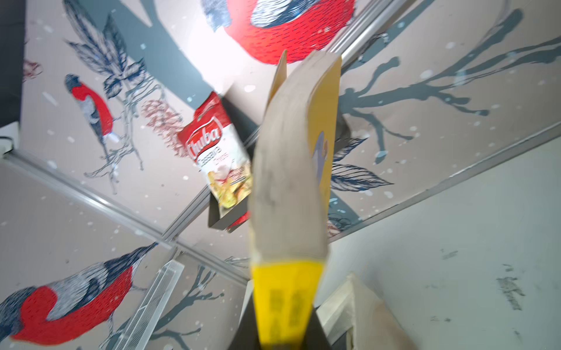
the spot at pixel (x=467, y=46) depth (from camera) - 0.360 m
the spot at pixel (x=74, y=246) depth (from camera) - 0.637 m
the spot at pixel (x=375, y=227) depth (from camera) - 0.573 m
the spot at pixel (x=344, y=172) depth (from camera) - 0.563 m
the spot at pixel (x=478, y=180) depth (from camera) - 0.442 m
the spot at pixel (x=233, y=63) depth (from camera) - 0.435 m
